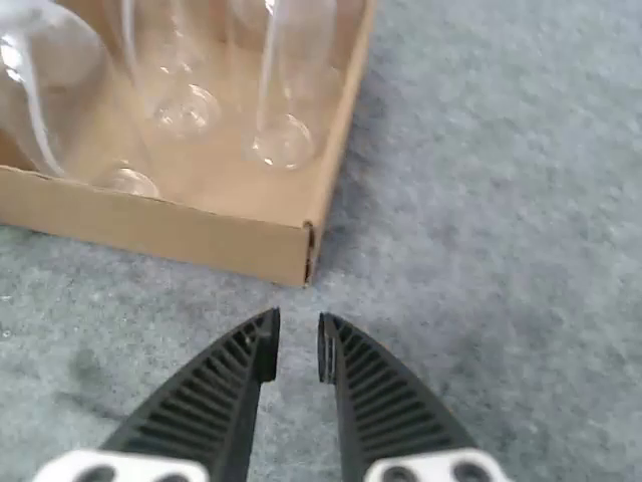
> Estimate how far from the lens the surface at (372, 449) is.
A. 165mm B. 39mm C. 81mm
C. 81mm
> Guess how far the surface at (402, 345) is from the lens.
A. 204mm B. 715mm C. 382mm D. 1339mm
A. 204mm
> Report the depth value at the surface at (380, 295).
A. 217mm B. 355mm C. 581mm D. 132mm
A. 217mm
